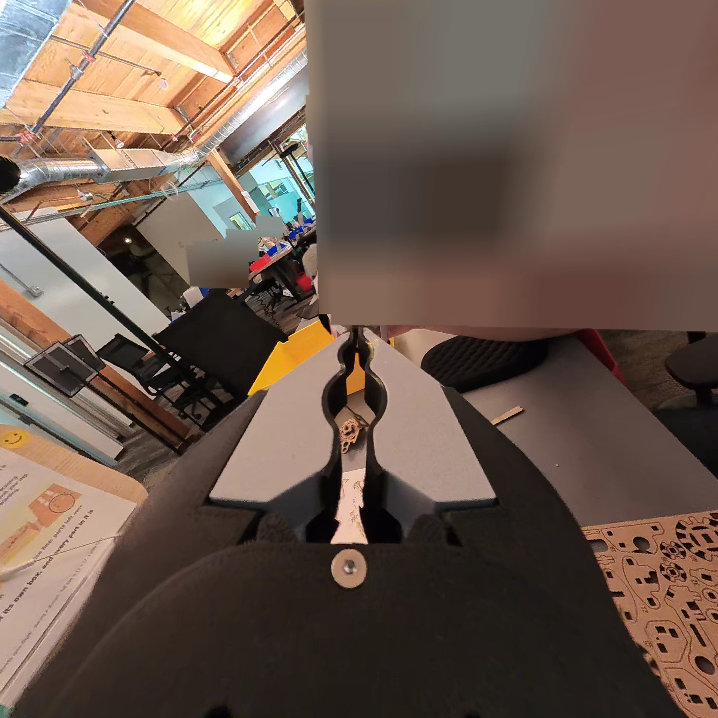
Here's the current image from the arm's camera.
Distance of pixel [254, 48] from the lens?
~15.2 ft

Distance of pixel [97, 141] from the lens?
~14.1 ft

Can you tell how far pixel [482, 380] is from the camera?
~1.4 ft

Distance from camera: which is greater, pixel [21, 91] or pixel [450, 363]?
pixel [21, 91]

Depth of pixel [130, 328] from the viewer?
~5.7 ft

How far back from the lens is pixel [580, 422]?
~1.1 ft

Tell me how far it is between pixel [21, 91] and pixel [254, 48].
~10.5 ft

